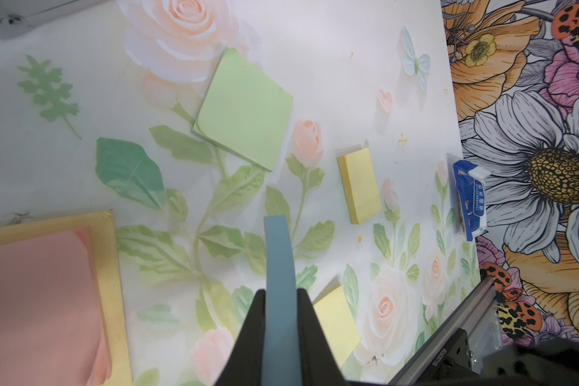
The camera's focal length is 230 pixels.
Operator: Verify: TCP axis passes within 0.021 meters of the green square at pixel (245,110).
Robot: no
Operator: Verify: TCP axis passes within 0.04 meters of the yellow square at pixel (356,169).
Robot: no
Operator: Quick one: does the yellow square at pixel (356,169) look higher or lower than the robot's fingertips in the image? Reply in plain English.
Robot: The yellow square at pixel (356,169) is higher in the image.
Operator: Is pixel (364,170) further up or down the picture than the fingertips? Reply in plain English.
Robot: Pixel (364,170) is further up in the picture.
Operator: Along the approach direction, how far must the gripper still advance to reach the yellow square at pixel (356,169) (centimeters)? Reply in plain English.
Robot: In the pointing direction, the distance still to close between the jaws and the yellow square at pixel (356,169) is 19.0 centimeters.
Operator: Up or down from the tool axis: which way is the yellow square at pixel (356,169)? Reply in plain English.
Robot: To aim directly at the yellow square at pixel (356,169), the end effector must shift, in its own frame, down.
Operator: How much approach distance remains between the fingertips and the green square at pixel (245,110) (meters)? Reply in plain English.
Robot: Counting only the direction the gripper points, the green square at pixel (245,110) is ahead of the jaw tips by 0.148 meters.
